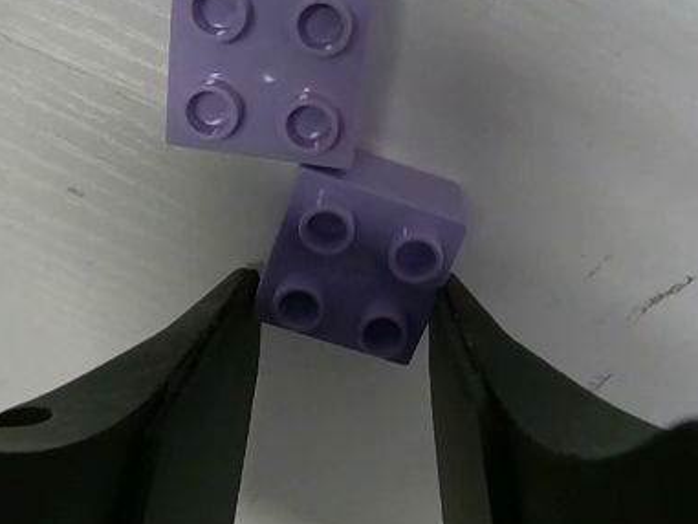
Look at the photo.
The spot at 429,490 and the spot at 440,332: which of them is farther from the lens?
(A) the spot at 429,490
(B) the spot at 440,332
A
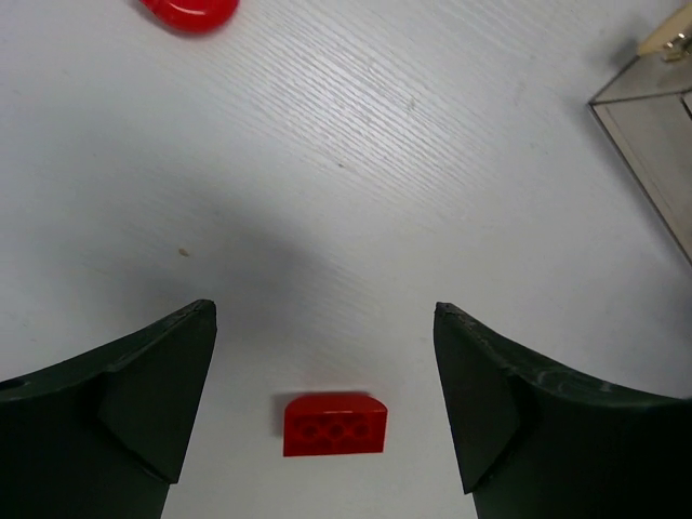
The spot at 470,466 and the spot at 528,467: which of them is farther from the lens?
(A) the spot at 470,466
(B) the spot at 528,467
A
